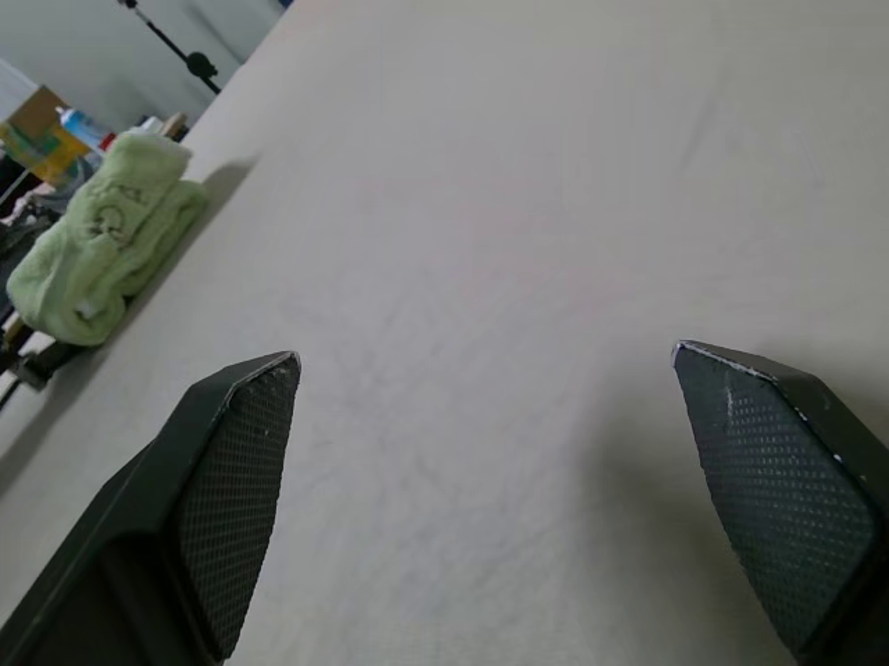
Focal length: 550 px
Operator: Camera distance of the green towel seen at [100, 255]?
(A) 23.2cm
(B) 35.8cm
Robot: (B) 35.8cm
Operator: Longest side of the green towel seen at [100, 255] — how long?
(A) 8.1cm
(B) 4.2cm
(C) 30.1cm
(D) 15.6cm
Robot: (D) 15.6cm
